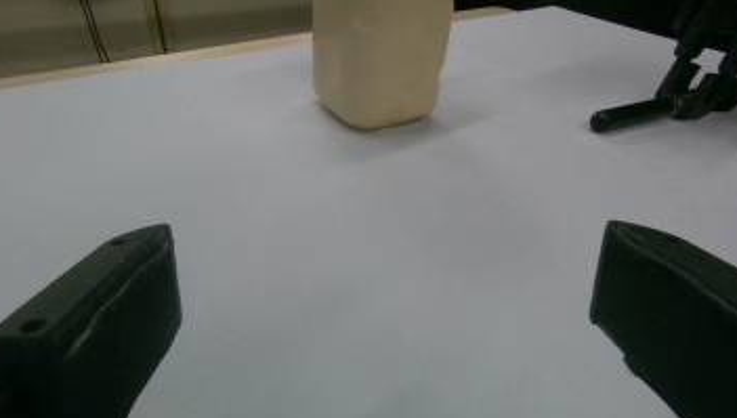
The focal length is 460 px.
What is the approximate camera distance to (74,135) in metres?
0.308

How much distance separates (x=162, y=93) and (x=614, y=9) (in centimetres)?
110.1

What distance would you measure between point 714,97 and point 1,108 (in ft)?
1.846

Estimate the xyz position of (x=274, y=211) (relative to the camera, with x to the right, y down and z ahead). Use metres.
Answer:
(-0.054, 0.001, 0.256)

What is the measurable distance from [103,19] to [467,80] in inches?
49.25

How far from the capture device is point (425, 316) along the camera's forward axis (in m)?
0.205

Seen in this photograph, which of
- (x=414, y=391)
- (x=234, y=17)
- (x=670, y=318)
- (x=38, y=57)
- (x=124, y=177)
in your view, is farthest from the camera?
(x=234, y=17)

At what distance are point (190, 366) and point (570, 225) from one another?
213mm

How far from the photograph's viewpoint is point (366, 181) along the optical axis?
28.8 cm

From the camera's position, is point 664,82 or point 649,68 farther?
point 649,68

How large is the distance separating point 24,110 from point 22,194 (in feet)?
0.403

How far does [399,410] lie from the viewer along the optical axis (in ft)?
0.550

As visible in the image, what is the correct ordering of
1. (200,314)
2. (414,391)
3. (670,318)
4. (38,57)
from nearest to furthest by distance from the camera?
(670,318) → (414,391) → (200,314) → (38,57)

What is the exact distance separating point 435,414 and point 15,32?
1.450m

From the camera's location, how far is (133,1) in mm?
1283

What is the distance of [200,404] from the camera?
0.531ft

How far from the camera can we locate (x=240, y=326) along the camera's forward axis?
0.191 m

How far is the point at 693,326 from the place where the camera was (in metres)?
0.073

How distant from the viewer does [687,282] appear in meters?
0.074

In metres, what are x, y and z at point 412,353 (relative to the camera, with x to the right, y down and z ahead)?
(0.018, 0.060, 0.188)

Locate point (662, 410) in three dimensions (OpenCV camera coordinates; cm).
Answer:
(11.1, 7.6, 17.8)

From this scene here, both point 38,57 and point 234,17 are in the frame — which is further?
point 234,17

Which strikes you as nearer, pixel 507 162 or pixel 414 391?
pixel 414 391
